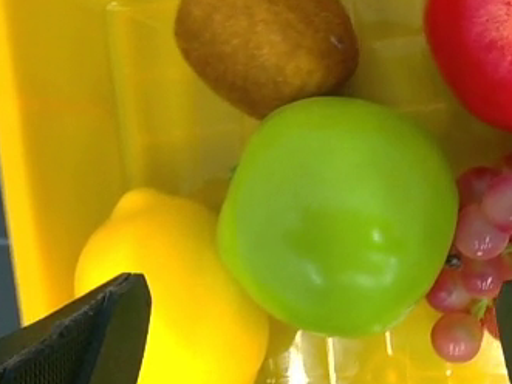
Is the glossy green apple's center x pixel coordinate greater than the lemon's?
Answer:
yes
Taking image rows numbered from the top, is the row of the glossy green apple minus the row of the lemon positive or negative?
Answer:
negative
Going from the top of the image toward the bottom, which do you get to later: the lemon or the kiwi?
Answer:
the lemon
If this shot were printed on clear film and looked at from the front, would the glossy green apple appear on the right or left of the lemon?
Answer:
right
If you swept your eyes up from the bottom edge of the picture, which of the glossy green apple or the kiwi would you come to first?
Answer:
the glossy green apple
